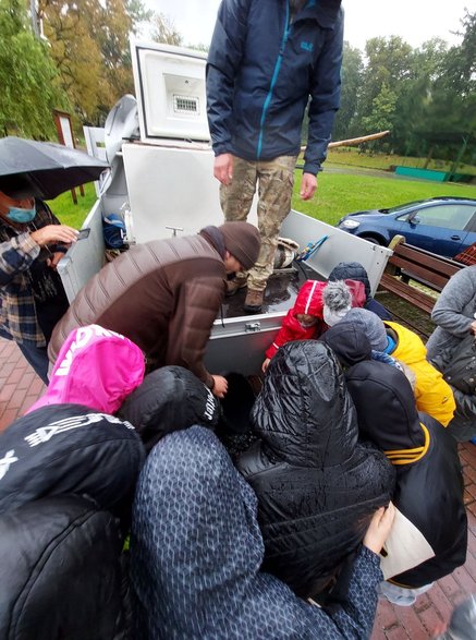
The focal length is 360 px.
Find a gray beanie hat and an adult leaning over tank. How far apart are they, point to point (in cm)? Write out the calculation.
Gray beanie hat: pixel (369, 327), depth ≈ 145.2 cm
Adult leaning over tank: pixel (166, 294), depth ≈ 132.3 cm
Difference across the image ≈ 80.9 cm
Depth difference = 145.2 - 132.3 = 12.9 cm
Total distance = √(difference across the image² + depth difference²) = √(80.9² + 12.9²) = 81.9 cm
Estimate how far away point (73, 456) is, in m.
0.676
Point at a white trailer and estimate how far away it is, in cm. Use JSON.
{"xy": [192, 198], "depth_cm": 265.7}
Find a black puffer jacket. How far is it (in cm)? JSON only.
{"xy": [411, 458], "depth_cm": 107.5}
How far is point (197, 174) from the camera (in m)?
2.572
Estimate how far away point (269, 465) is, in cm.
92.0
